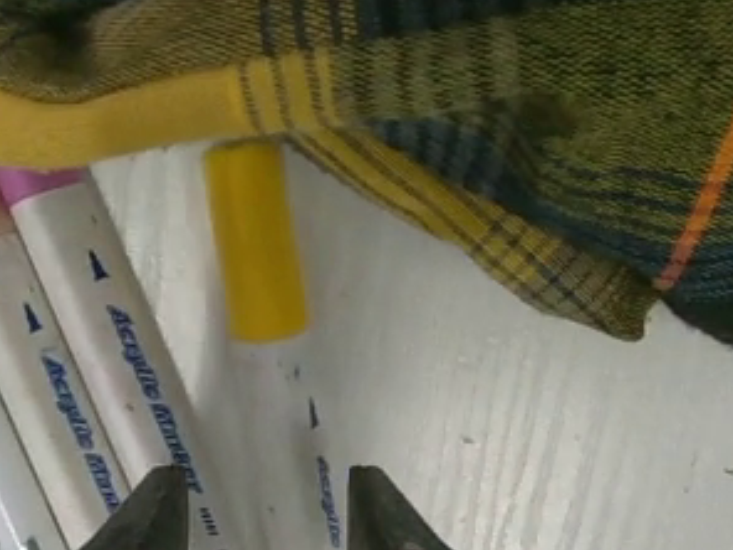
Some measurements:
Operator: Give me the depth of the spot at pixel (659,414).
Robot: 164 mm
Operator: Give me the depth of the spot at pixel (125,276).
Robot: 152 mm
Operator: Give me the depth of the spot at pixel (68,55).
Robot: 108 mm
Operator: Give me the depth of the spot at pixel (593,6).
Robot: 89 mm
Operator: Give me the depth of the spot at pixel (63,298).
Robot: 146 mm
